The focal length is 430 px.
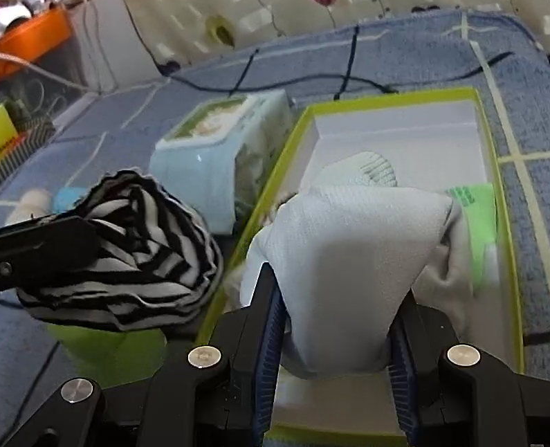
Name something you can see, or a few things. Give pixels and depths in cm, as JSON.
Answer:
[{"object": "white sock", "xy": [354, 269], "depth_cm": 9.6}]

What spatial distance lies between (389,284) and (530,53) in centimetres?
42.8

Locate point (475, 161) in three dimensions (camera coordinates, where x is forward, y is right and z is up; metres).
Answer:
(0.294, 0.151, 0.044)

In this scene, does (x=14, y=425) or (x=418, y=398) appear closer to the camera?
(x=418, y=398)

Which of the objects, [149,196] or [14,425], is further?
[14,425]

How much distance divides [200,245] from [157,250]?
0.018 m

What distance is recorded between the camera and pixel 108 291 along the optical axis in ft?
0.484

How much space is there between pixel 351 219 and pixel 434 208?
2.4 cm

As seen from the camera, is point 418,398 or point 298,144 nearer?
point 418,398

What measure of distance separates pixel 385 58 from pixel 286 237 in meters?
0.458

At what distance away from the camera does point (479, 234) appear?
0.224 meters

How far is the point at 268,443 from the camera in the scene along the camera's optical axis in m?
0.192

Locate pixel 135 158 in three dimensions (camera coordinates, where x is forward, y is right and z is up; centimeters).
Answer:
(48.6, -16.7, 7.3)

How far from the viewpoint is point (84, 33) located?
0.801 meters

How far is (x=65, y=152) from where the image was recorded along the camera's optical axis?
58.7cm

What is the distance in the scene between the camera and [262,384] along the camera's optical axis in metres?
0.082

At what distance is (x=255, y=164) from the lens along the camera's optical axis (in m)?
0.314

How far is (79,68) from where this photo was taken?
33.92 inches
